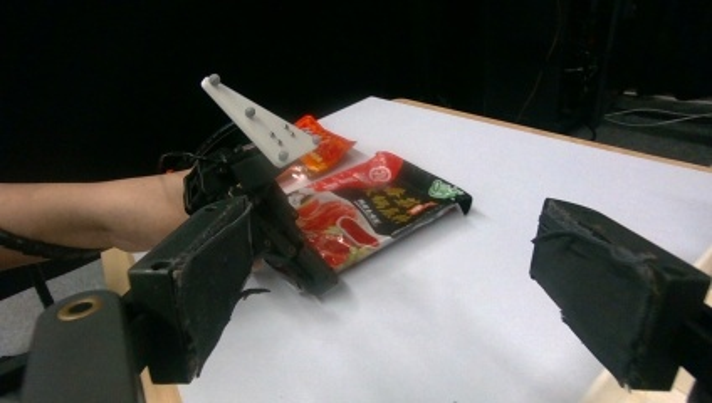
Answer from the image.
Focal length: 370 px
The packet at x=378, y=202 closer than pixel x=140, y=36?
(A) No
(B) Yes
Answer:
B
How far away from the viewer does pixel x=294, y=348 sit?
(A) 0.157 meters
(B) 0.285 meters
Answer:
B
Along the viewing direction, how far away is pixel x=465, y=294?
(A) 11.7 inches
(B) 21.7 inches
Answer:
A
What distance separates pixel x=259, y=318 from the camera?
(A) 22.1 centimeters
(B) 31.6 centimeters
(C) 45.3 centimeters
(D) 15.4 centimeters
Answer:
B
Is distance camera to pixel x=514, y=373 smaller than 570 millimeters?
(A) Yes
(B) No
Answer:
A
